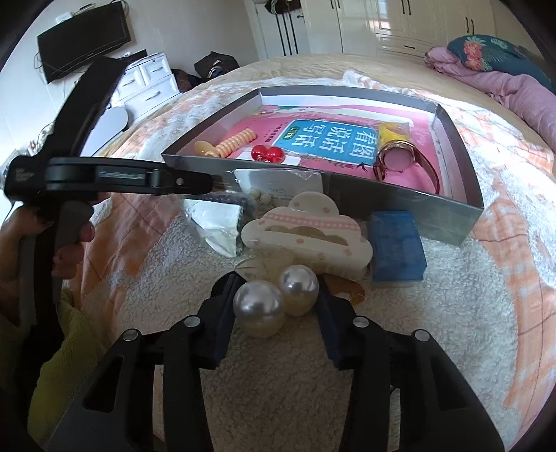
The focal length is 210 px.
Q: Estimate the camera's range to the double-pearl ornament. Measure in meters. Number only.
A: 0.088
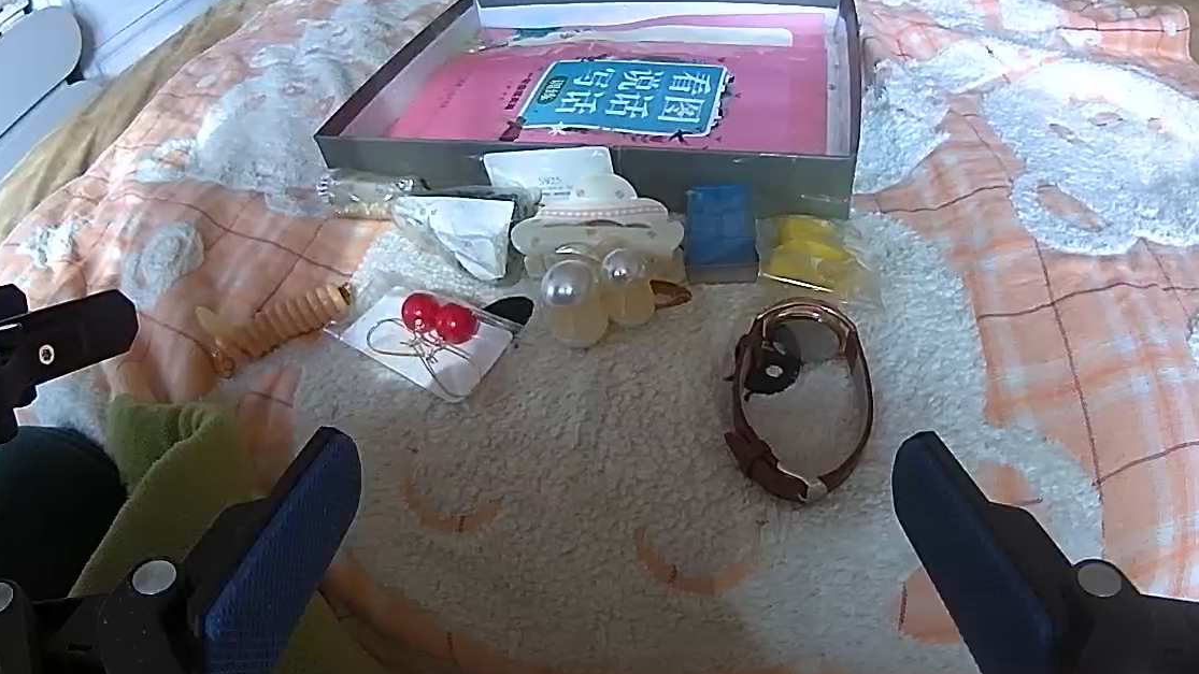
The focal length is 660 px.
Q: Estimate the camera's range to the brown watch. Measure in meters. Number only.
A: 0.234
